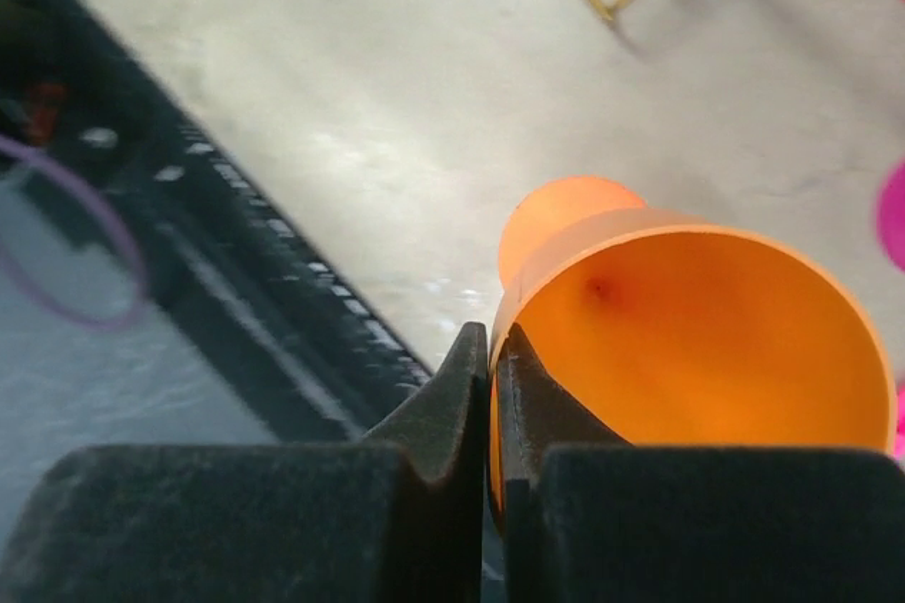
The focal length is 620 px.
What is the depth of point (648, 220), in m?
0.125
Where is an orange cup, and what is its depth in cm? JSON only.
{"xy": [699, 335], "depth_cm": 16.6}
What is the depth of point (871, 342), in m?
0.120
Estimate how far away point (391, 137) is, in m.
0.373
